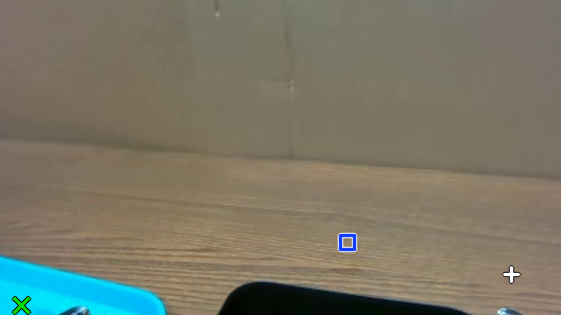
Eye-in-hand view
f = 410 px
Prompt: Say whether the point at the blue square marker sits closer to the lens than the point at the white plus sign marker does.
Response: no

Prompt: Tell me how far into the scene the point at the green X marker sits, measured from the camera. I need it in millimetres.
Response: 366 millimetres

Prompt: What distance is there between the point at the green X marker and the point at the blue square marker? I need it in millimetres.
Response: 319 millimetres

